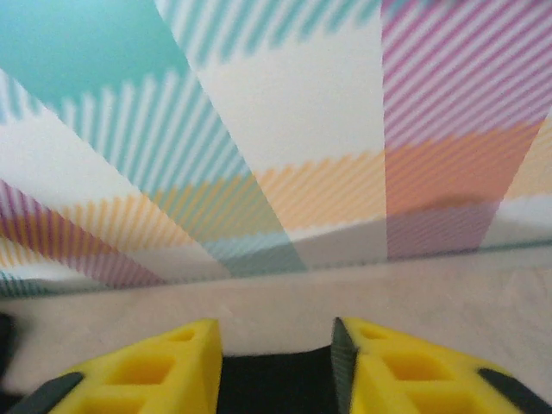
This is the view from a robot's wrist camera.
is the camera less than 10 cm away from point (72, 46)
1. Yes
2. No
2.
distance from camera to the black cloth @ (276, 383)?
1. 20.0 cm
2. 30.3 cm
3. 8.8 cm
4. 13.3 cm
2.
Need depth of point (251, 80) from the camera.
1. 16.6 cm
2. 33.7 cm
1.
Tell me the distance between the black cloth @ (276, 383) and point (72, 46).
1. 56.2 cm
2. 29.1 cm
2.
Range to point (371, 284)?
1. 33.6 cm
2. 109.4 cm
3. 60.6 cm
1.
